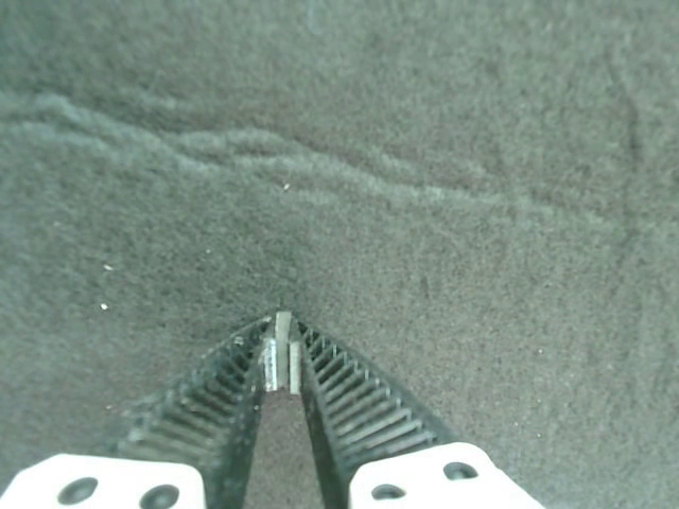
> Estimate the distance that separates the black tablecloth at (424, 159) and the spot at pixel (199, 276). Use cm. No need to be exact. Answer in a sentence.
The distance of the black tablecloth at (424, 159) from the spot at pixel (199, 276) is about 8 centimetres.
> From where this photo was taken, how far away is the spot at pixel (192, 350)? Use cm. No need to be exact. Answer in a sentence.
The spot at pixel (192, 350) appears at a camera distance of 14 centimetres.
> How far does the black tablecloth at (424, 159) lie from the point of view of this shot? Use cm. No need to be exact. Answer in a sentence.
The camera sees the black tablecloth at (424, 159) at a depth of 15 centimetres.
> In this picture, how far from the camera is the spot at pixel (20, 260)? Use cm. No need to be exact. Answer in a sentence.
The spot at pixel (20, 260) appears at a camera distance of 14 centimetres.
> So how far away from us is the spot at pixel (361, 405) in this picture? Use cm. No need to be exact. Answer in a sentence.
The depth of the spot at pixel (361, 405) is 9 centimetres.
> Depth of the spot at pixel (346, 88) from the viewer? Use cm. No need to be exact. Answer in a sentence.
The picture puts the spot at pixel (346, 88) at a depth of 14 centimetres.
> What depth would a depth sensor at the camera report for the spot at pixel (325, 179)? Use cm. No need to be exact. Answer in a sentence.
In this image, the depth of the spot at pixel (325, 179) is roughly 14 centimetres.
